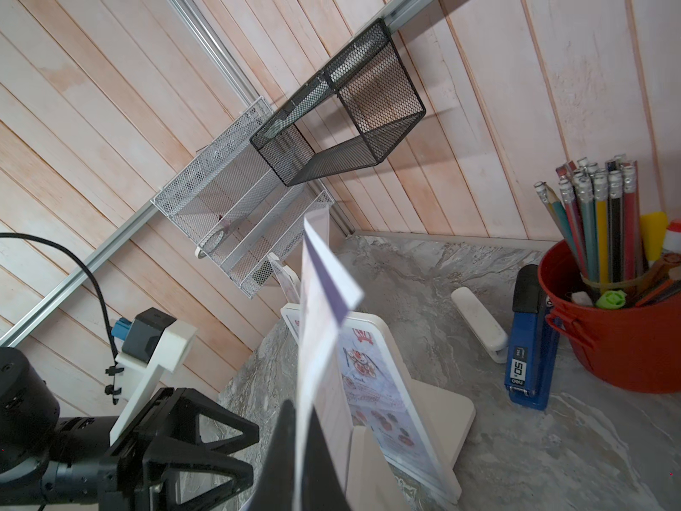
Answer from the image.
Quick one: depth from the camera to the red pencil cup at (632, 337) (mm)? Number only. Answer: 275
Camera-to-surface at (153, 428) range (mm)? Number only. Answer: 201
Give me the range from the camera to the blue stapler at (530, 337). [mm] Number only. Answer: 357
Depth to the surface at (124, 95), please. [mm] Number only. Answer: 591
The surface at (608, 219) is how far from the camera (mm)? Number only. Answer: 273
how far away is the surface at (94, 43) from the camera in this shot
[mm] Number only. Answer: 551
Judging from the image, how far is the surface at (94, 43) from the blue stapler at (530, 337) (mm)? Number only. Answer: 936
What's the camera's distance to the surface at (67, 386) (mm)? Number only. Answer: 582
